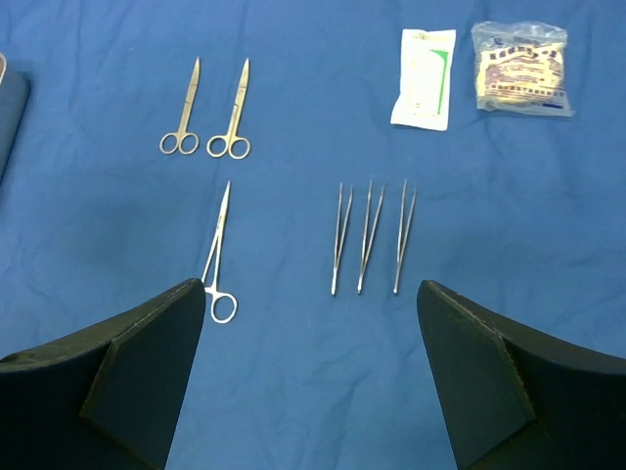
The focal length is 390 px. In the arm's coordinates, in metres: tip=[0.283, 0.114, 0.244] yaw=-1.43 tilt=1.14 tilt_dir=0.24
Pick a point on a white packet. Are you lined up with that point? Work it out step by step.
White packet: pixel (423, 105)
Going straight down, the gripper lands at: (356, 314)
Gap right in the picture ≈ 0.079 m
Gap up in the picture ≈ 0.225 m
Picture right, in the arm's axes = (cos(yaw), sin(yaw)) = (cos(-1.43), sin(-1.43)) = (0.140, -0.990)
Picture up, in the arm's axes = (-sin(yaw), cos(yaw)) = (0.990, 0.140)
Move = gap right · picture right + gap up · picture up = 0.079 · (0.140, -0.990) + 0.225 · (0.990, 0.140) = (0.234, -0.047) m
New position = tip + move = (0.283, 0.114) + (0.234, -0.047) = (0.517, 0.067) m
Distance to move = √(0.234² + (-0.047)²) = 0.239 m
Lined up (within 0.02 m)? 0.239 ≥ 0.02, so no
